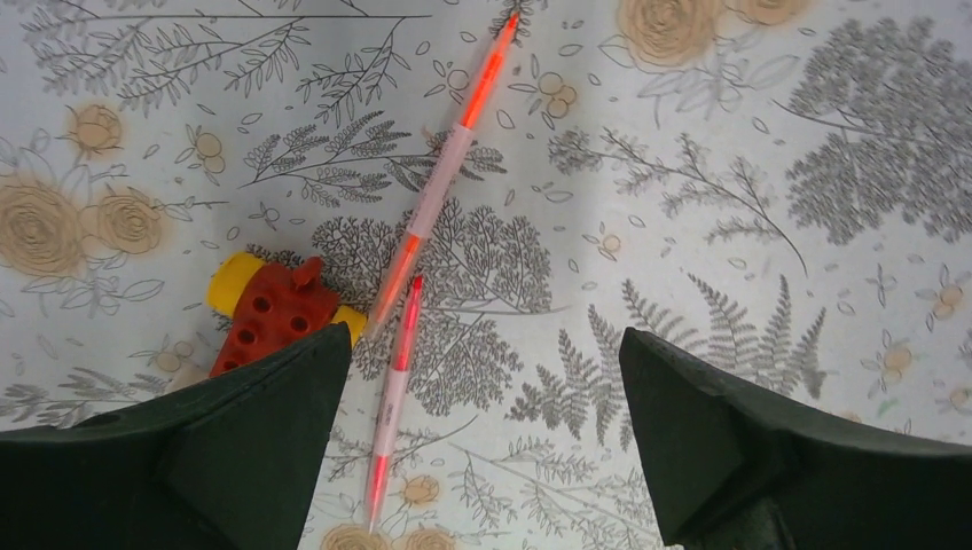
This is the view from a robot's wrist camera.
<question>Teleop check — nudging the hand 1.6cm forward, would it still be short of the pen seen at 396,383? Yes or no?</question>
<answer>Yes</answer>
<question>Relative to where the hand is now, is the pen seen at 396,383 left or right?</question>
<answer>Should be left.</answer>
